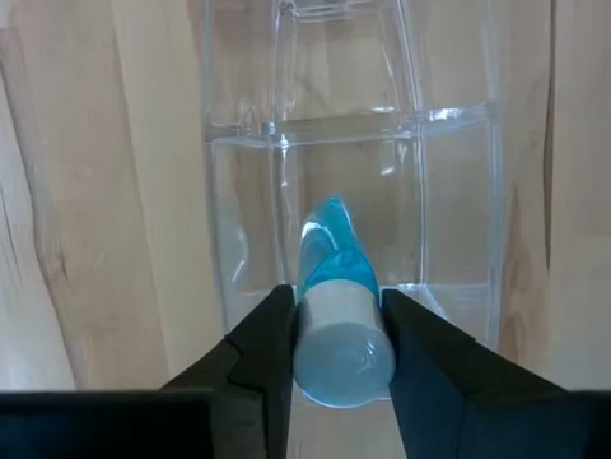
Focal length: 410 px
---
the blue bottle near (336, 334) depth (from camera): 85 mm
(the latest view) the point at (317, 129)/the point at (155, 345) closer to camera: the point at (317, 129)
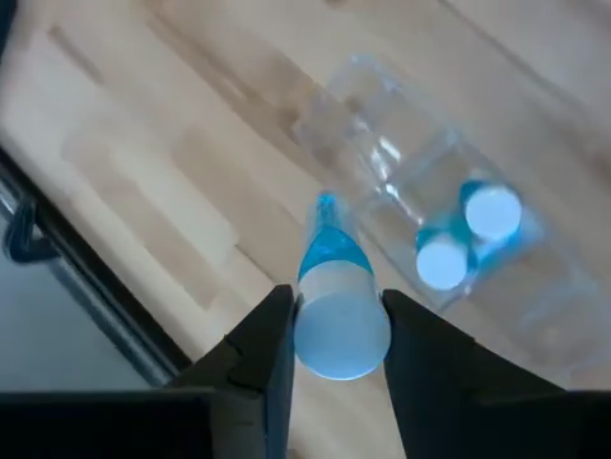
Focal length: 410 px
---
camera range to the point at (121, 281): 419 mm
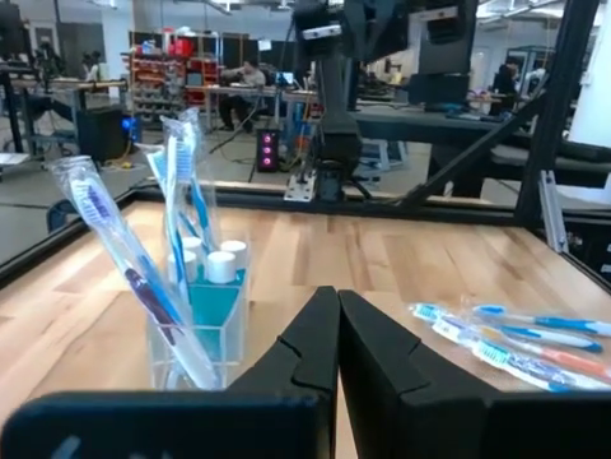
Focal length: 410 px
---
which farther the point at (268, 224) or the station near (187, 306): the point at (268, 224)
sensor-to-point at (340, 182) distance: 761 mm
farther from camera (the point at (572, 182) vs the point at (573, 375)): the point at (572, 182)
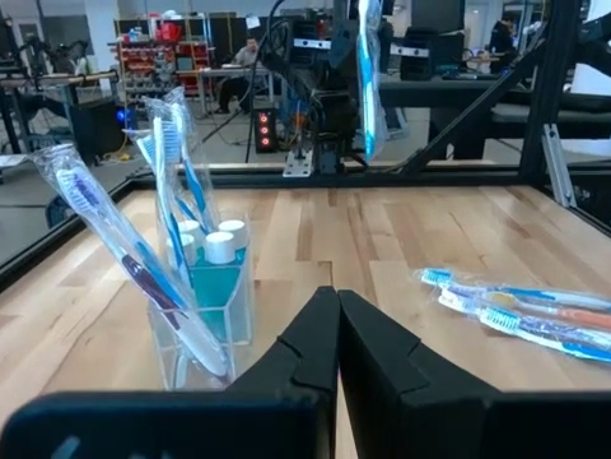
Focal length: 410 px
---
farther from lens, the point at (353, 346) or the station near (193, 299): the station near (193, 299)
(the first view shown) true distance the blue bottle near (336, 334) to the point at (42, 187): 172 mm
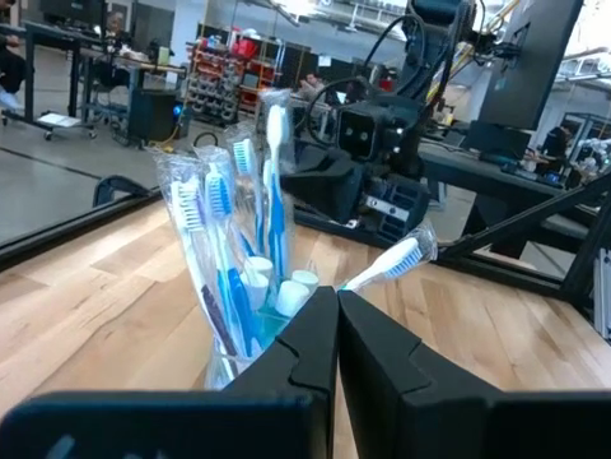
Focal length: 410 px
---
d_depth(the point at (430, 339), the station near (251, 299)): 204 mm
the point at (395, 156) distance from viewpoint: 407 mm
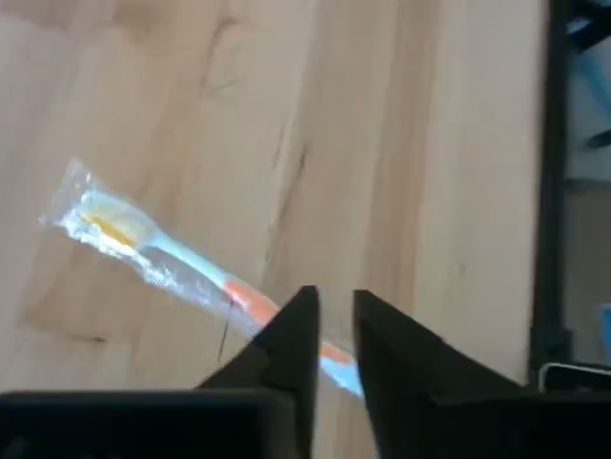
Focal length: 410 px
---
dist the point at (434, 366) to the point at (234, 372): 31 mm
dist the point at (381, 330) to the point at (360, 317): 11 mm
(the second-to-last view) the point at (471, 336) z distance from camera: 529 mm
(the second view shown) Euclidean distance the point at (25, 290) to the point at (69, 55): 1858 mm
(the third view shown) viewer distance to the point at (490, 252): 649 mm
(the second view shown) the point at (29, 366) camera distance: 1967 mm
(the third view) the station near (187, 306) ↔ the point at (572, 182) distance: 1068 mm
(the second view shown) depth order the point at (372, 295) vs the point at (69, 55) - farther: the point at (69, 55)
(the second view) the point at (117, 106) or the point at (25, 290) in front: the point at (117, 106)
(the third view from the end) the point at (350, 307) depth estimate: 93 mm
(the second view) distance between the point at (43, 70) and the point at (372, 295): 454 mm
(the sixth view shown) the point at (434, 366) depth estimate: 65 mm
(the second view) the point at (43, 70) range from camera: 407 mm
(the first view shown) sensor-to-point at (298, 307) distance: 98 mm
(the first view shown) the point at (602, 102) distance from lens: 162 mm
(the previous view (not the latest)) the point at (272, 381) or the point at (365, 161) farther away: the point at (365, 161)
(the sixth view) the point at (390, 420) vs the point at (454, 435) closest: the point at (454, 435)
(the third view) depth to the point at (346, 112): 696 mm
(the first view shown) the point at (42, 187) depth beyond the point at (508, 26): 30 mm
